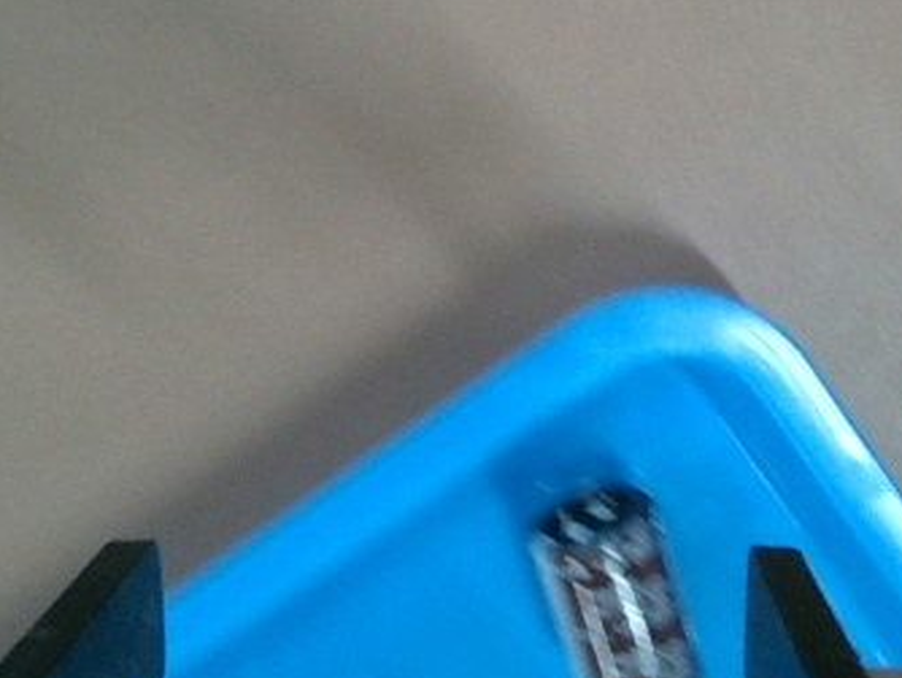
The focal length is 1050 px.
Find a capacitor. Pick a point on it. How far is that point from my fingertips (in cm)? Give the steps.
Where the fingertips would meet: at (453, 607), depth ~ 16.4 cm
Capacitor: at (603, 557), depth ~ 23.1 cm
Forward = object depth - fingertip depth = 23.1 - 16.4 = 6.7 cm
Right of the fingertips ~ 2.9 cm
Down from the fingertips ~ 1.4 cm
Distance = sqrt(forward**2 + right**2 + down**2) = sqrt(6.7**2 + 2.9**2 + 1.4**2) = 7.4 cm
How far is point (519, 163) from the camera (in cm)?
24.6
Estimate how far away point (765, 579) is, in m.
0.139
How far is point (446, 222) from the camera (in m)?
0.248
